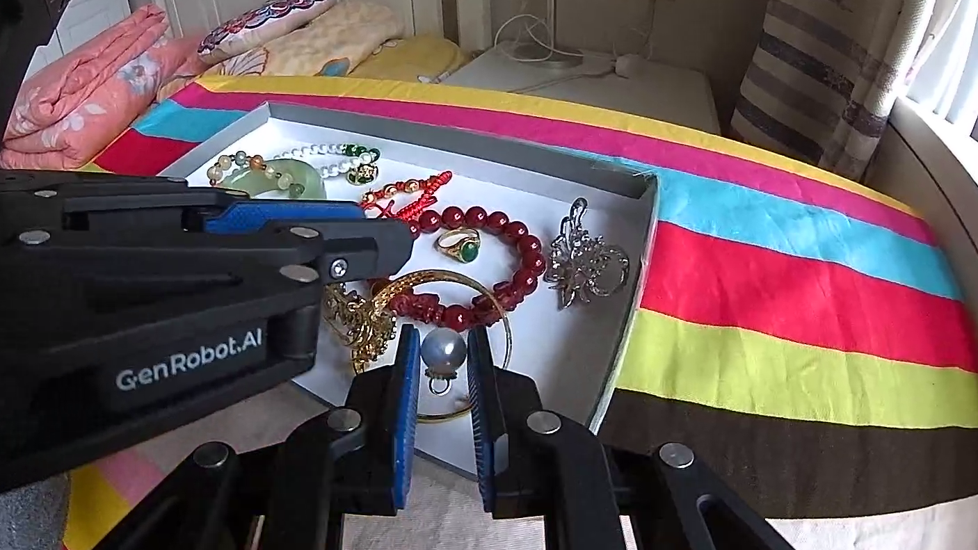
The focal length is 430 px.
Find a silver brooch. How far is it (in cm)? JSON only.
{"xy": [588, 266], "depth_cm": 18.1}
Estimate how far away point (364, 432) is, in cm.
7.5
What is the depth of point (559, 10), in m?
0.870
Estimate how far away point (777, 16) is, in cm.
44.8
